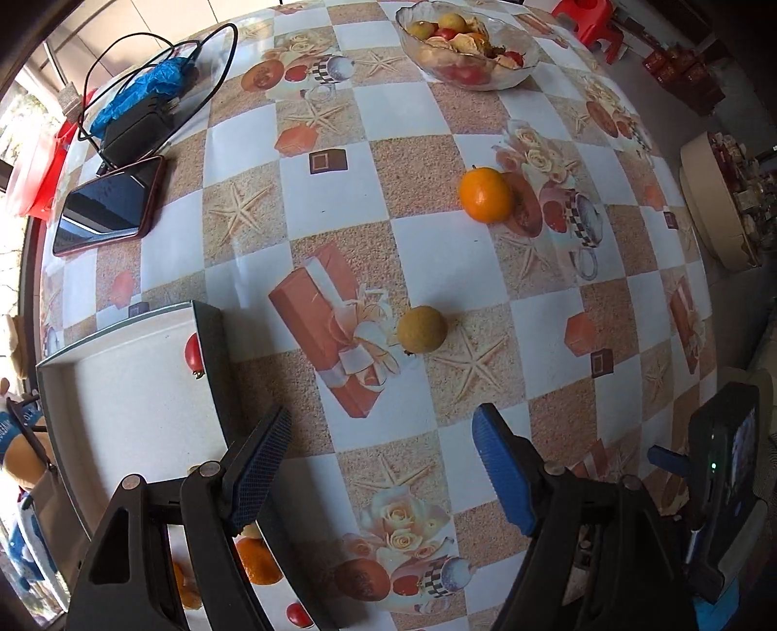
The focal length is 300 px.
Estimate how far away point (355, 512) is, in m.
0.17
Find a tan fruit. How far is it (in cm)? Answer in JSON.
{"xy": [422, 329], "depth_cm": 15.3}
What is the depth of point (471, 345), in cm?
17.7
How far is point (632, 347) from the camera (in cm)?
18.4
